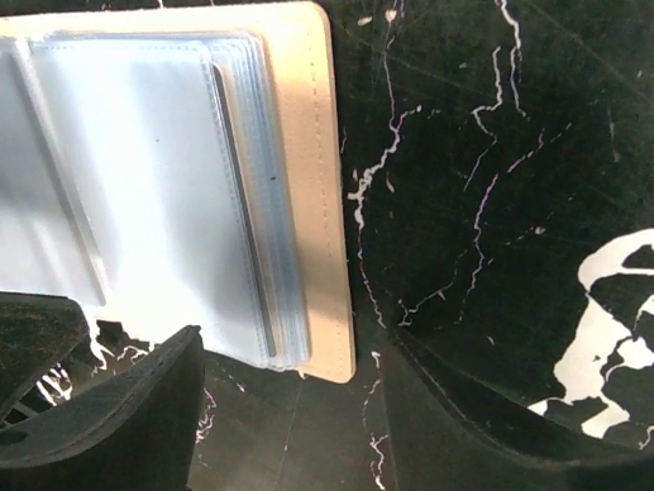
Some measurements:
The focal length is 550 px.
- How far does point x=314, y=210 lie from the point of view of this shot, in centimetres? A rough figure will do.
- Looks like 13 centimetres.
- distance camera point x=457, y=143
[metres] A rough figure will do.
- It's about 0.11 metres away.
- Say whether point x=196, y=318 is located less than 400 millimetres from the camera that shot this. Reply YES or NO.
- YES.
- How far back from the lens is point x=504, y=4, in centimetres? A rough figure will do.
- That's 10 centimetres.
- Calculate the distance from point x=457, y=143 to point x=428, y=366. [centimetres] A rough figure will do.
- Approximately 5 centimetres.
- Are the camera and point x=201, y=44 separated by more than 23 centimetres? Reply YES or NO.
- NO.
